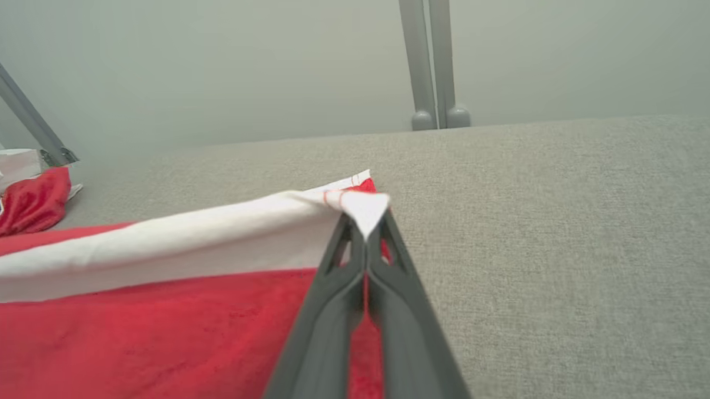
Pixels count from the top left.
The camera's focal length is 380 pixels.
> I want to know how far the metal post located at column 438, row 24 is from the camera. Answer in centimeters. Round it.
60
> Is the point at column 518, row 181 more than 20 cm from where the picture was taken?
yep
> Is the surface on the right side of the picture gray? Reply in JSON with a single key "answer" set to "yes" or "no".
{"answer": "yes"}
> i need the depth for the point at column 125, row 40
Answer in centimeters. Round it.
75
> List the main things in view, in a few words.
Gripper, red and white cloth, red bundle, gray surface, metal posts, pale wall
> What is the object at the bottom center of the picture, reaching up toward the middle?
It is a dark gray two-fingered gripper.
